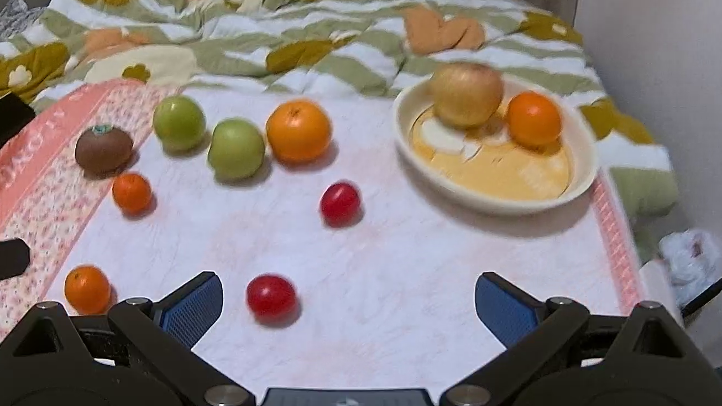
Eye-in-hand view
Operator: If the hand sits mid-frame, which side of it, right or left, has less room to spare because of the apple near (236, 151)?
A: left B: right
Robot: A
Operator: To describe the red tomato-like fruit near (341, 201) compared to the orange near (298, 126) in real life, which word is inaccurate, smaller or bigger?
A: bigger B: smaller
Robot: A
